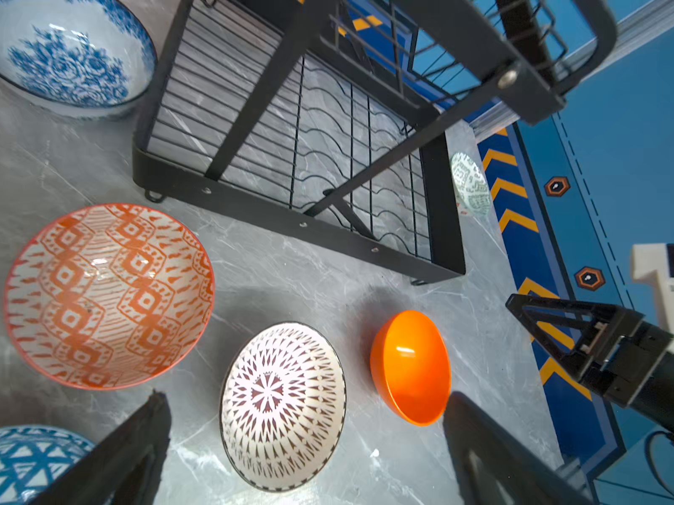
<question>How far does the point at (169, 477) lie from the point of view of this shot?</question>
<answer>212 millimetres</answer>
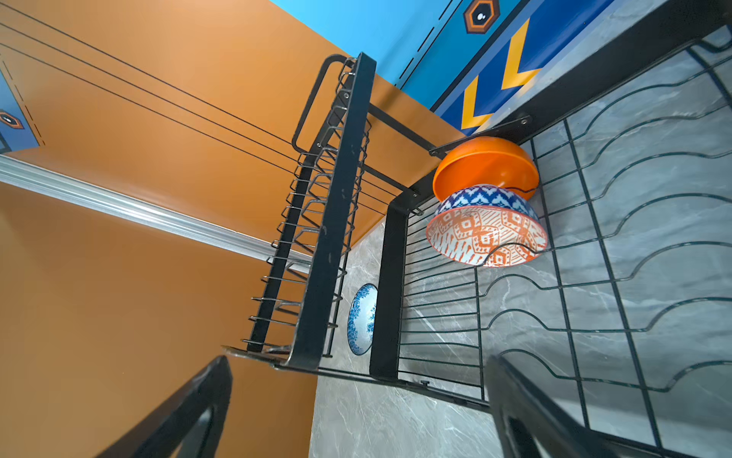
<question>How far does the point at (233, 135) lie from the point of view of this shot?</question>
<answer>525 millimetres</answer>
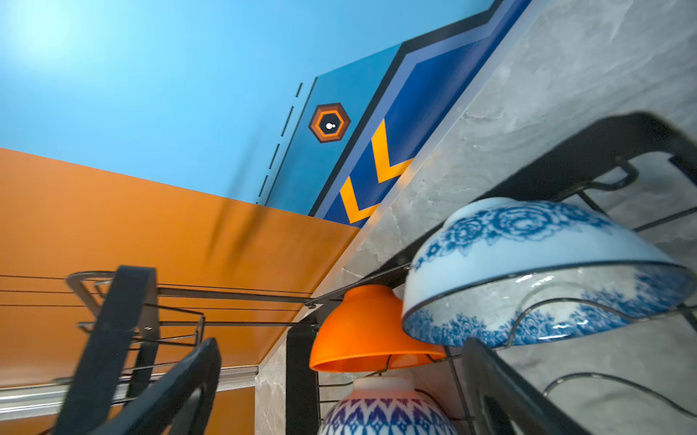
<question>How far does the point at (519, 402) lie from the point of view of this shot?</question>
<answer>65 millimetres</answer>
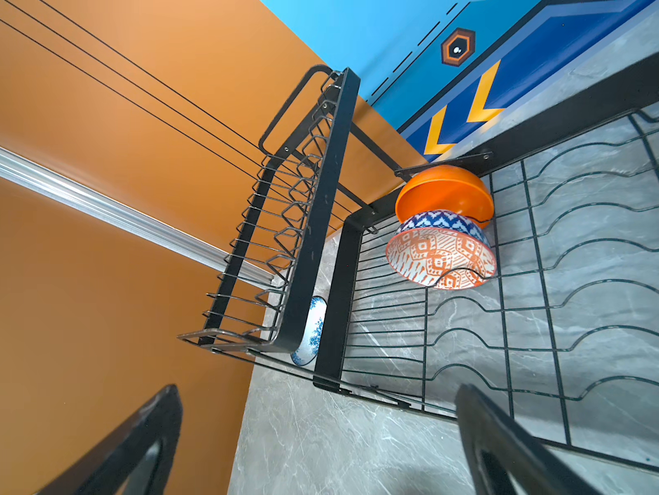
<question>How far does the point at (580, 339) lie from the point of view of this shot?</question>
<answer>254 millimetres</answer>
